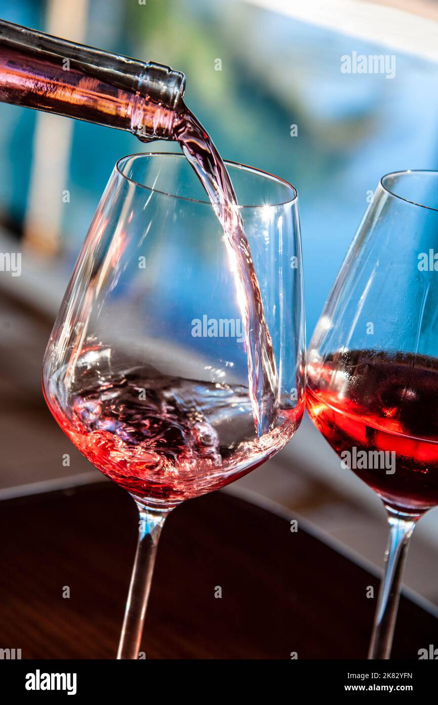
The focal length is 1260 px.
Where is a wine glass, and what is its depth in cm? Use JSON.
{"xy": [176, 343], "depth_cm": 48.0}
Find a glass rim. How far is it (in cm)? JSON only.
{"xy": [200, 201], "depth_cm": 45.6}
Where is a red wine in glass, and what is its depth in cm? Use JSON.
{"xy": [165, 428], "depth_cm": 50.7}
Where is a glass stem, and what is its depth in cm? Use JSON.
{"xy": [141, 581], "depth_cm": 48.8}
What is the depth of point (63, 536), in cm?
59.8
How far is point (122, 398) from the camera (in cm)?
50.7
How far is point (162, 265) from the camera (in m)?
0.468
